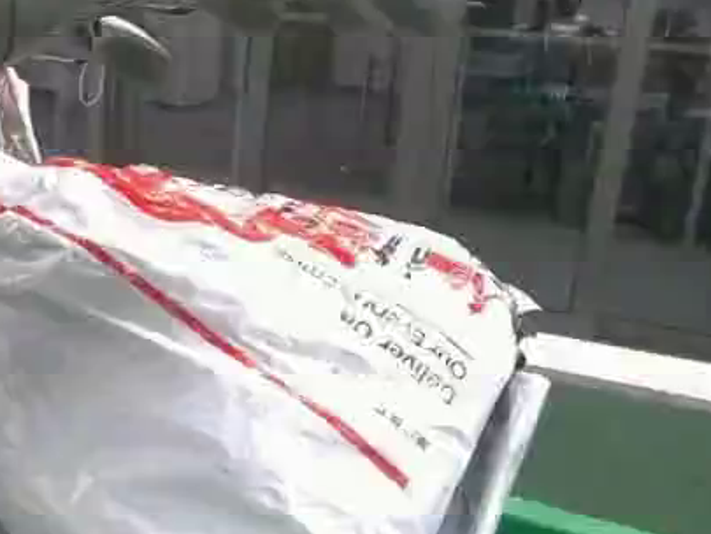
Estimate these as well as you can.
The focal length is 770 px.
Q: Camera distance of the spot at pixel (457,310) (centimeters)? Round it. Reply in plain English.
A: Looking through the camera, the spot at pixel (457,310) is about 29 cm away.
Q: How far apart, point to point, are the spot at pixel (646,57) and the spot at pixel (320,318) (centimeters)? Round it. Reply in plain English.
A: Measured point to point, the spot at pixel (646,57) and the spot at pixel (320,318) are 299 cm apart.
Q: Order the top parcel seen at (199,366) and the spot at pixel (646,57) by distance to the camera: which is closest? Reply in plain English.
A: Of the top parcel seen at (199,366) and the spot at pixel (646,57), the lower depth value goes to the top parcel seen at (199,366).
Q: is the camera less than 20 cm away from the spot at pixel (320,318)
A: no
